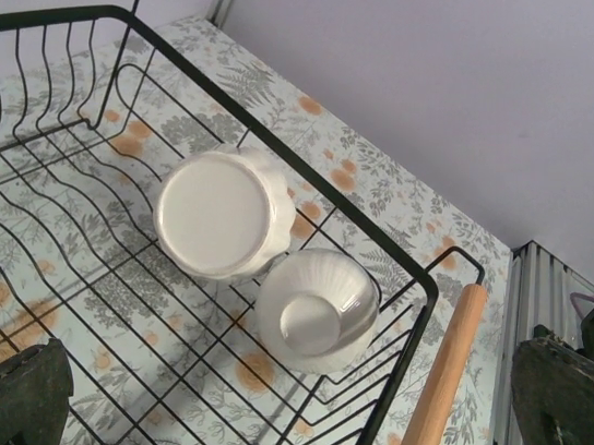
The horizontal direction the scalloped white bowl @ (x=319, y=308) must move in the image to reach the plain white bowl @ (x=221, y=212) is left.
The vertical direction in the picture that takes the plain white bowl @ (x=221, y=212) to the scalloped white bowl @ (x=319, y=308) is down.
